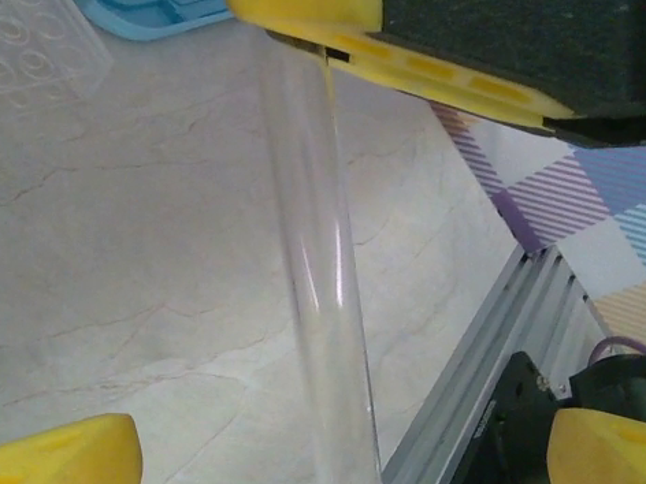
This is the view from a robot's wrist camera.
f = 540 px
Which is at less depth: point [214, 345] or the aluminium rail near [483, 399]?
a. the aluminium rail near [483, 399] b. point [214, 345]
b
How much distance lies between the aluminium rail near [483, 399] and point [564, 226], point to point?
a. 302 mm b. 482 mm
a
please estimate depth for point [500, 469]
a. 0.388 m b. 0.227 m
a
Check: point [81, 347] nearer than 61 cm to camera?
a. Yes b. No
a
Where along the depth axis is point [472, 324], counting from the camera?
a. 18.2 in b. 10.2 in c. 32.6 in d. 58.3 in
a
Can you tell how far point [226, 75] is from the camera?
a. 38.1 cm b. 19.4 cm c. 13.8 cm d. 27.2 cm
a
